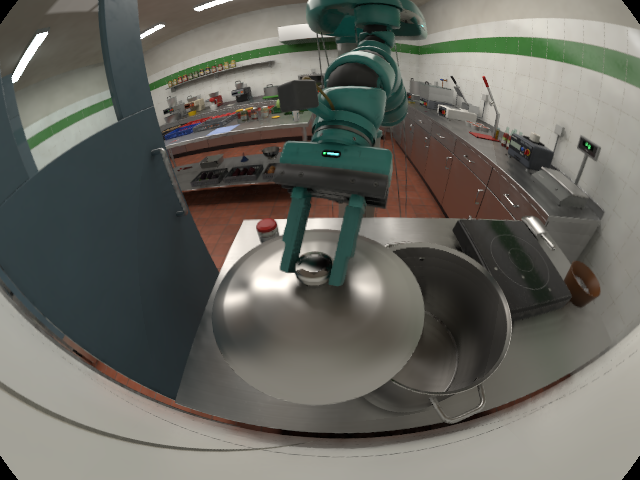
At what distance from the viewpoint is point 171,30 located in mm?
2528

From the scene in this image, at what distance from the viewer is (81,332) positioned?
0.297 m

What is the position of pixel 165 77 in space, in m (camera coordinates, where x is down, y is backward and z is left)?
(-3.790, -3.627, 3.603)

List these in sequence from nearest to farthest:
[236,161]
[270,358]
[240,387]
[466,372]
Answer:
1. [270,358]
2. [466,372]
3. [240,387]
4. [236,161]

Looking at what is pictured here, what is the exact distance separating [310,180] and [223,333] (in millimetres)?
175

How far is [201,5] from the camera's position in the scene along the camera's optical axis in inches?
73.50

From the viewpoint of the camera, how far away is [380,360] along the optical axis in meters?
0.182

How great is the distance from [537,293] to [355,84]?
59.7 cm

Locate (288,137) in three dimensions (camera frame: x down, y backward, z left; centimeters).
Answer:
(-199.0, -419.0, 61.2)

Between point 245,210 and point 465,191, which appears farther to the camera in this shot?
point 245,210

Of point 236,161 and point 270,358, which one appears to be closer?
point 270,358

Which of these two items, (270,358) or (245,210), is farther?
(245,210)

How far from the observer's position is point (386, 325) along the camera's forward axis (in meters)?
0.205

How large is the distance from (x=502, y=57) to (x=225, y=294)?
115.21 inches

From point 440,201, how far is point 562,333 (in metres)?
2.008

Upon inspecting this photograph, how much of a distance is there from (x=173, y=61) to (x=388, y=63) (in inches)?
236.38

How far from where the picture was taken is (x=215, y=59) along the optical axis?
3.513 meters

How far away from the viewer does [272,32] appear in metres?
3.201

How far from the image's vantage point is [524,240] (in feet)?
1.687

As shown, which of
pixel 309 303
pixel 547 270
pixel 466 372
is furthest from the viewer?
pixel 547 270

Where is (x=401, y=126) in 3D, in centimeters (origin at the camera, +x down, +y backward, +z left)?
(-182.3, -327.4, -130.9)

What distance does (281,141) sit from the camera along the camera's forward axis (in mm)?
4249

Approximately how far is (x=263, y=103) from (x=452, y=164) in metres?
3.446
